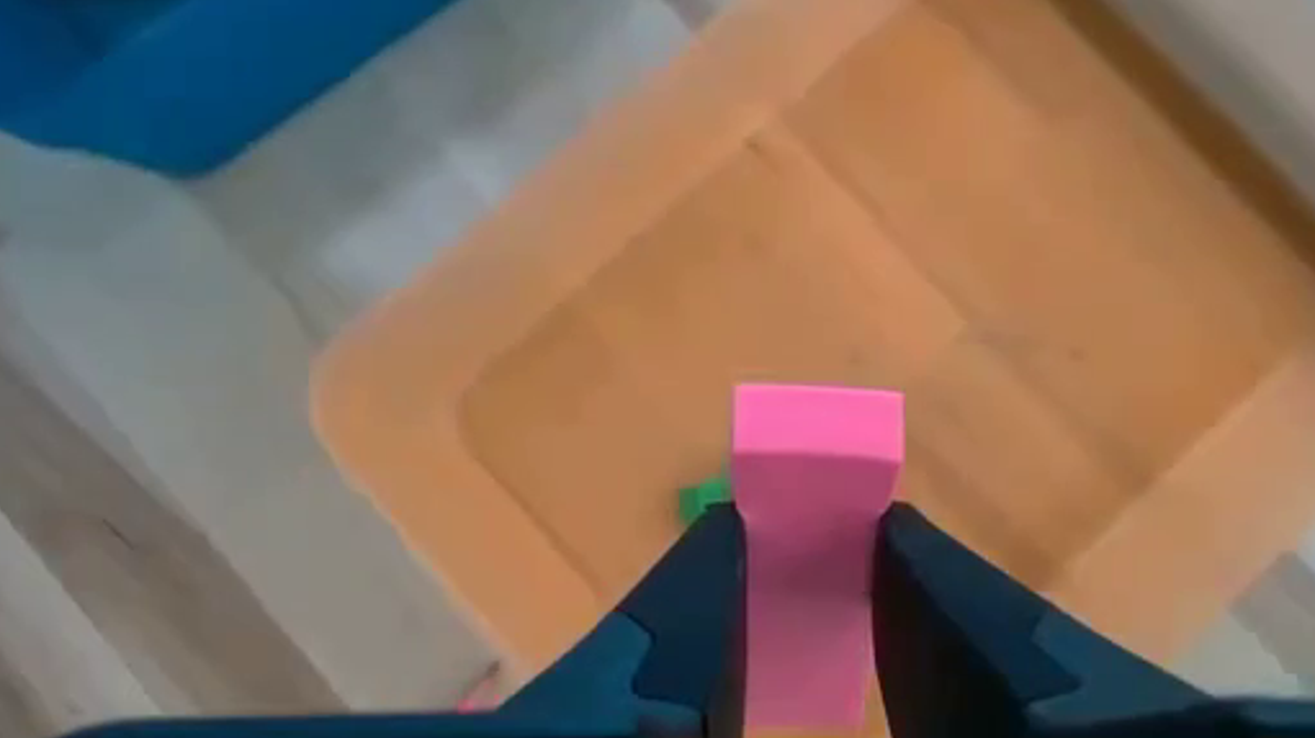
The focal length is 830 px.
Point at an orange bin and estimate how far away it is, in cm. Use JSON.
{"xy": [930, 194], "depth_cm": 26.6}
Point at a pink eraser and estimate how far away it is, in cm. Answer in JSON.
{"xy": [814, 433], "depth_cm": 10.0}
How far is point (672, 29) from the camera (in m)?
0.271
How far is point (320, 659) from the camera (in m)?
0.254
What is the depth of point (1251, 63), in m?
0.233
